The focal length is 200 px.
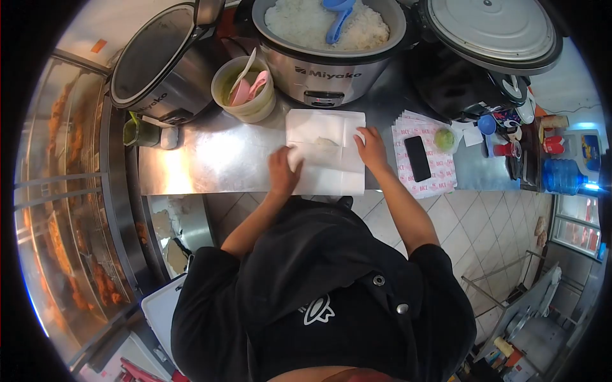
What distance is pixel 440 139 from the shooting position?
608 millimetres

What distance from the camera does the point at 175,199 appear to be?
4.160 ft

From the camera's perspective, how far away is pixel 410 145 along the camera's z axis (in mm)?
637

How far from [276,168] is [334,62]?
12.11 inches

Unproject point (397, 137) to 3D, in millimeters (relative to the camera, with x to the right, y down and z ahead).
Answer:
(291, -219, 633)

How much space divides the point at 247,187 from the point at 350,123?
1.345 feet

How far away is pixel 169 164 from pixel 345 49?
737 mm

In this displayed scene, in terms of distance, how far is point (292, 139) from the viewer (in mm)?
617

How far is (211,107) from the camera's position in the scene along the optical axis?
1.959 ft

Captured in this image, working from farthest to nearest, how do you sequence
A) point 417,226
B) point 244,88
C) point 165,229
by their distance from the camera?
point 165,229 → point 244,88 → point 417,226

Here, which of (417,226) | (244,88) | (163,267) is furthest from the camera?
(163,267)

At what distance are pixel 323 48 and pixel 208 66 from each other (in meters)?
0.343

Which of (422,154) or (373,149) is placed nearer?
(373,149)

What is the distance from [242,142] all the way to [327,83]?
1.124 ft

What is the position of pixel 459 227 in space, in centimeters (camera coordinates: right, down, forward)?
(144.9, 28.7, 158.6)

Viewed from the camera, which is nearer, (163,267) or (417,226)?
(417,226)

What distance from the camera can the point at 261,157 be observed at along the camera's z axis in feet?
2.067

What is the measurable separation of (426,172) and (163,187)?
1.045 m

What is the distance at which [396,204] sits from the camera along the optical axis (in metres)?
0.464

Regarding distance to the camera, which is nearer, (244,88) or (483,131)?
(244,88)

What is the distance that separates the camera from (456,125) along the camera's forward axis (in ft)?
2.073

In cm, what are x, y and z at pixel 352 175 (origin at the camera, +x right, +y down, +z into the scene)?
(11.9, -7.5, 63.1)

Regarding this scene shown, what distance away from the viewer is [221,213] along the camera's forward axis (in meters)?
1.467
